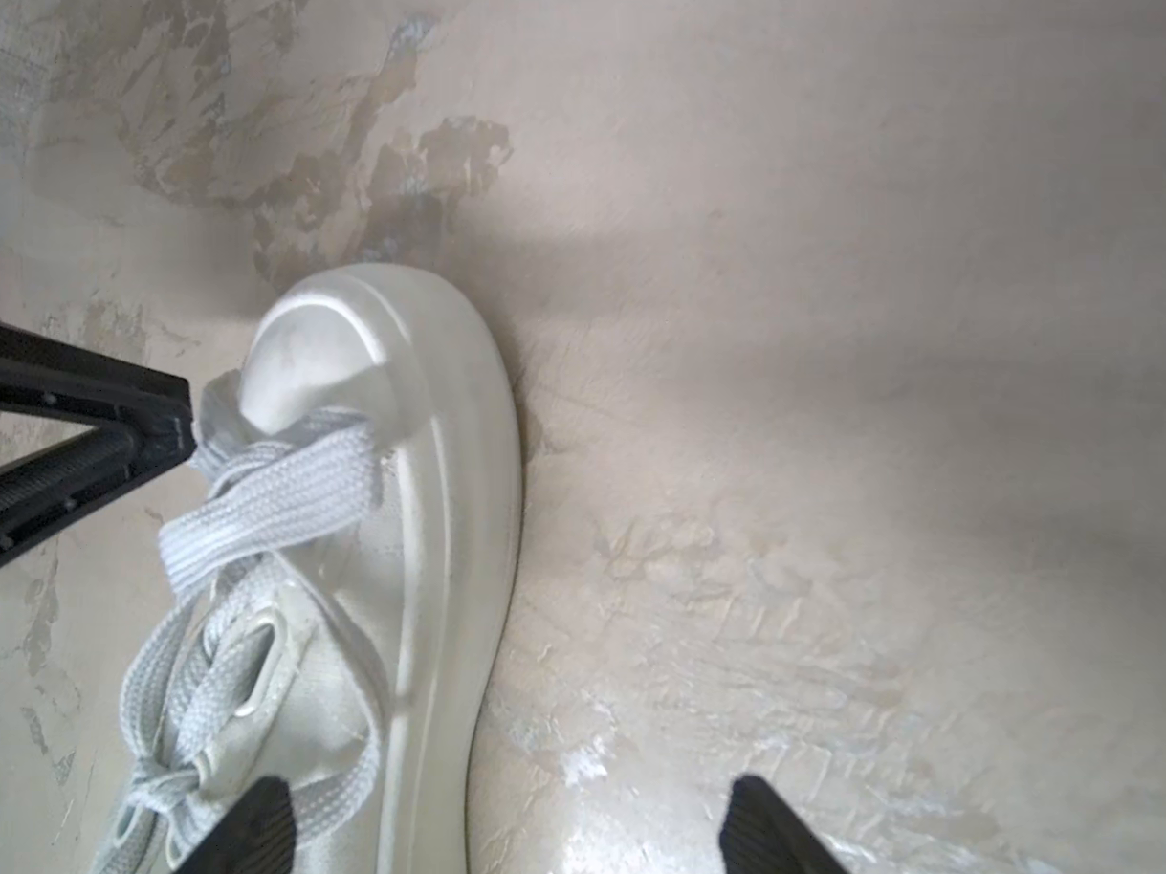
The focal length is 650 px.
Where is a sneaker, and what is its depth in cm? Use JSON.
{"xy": [312, 666], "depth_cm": 15.4}
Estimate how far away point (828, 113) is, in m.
0.146
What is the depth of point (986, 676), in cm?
12.8
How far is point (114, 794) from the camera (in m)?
0.322
